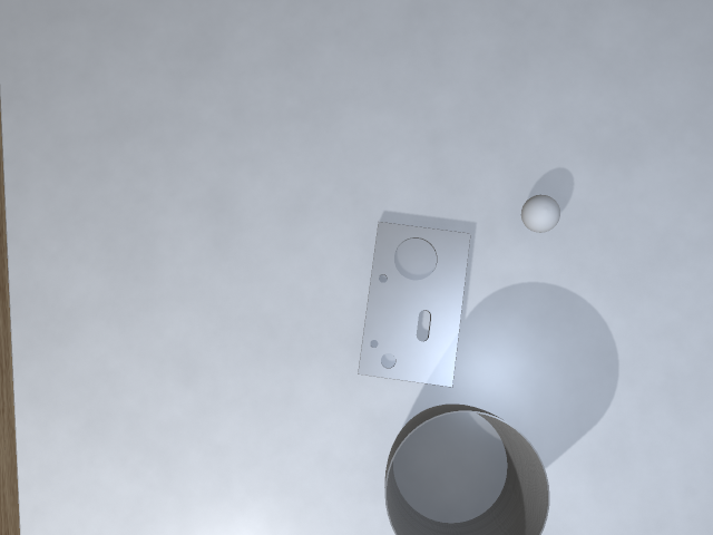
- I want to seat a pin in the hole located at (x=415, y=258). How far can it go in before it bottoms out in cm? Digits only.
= 0.6
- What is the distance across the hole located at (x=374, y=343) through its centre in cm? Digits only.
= 0.8
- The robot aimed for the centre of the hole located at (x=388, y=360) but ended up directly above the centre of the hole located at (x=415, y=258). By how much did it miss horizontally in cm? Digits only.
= 11.1
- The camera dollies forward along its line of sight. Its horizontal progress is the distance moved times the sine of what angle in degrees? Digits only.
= 6
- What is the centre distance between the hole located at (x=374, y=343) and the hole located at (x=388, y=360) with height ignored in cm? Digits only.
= 2.3
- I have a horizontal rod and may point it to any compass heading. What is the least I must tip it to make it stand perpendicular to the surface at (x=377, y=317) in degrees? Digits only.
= 90
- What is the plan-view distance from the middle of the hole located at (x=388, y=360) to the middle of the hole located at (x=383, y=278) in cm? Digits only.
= 8.6
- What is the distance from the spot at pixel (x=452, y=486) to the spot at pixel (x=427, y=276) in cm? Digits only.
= 21.9
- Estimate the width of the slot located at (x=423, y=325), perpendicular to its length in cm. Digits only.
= 1.3
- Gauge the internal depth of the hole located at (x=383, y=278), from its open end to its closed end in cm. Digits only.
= 0.6
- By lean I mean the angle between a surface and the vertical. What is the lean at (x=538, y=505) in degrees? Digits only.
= 1
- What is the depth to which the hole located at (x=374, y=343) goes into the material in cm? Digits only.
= 0.9
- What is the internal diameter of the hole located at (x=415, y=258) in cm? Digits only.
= 4.6
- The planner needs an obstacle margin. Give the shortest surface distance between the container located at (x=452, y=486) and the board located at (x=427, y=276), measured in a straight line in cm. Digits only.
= 1.7
